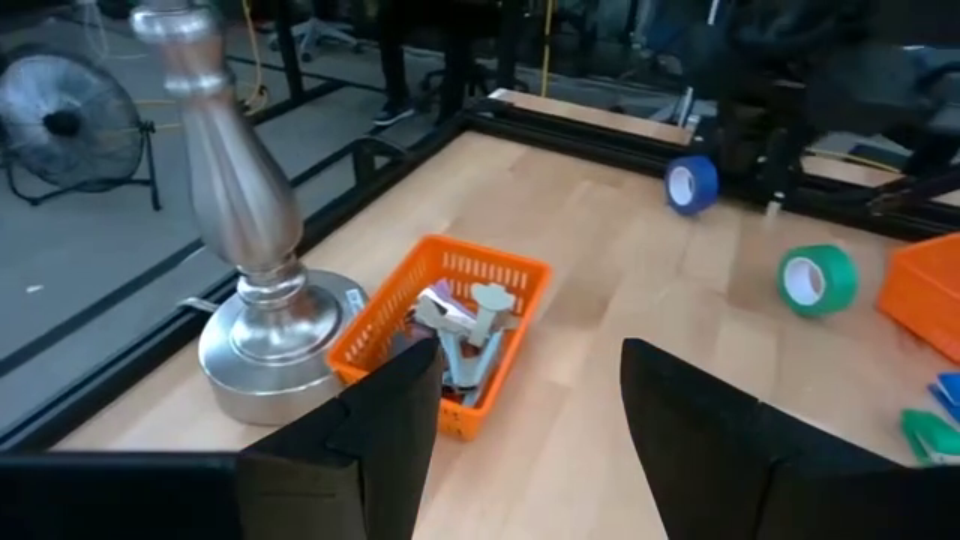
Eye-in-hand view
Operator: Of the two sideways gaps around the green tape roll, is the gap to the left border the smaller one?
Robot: No
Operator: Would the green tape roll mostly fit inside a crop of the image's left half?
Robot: No
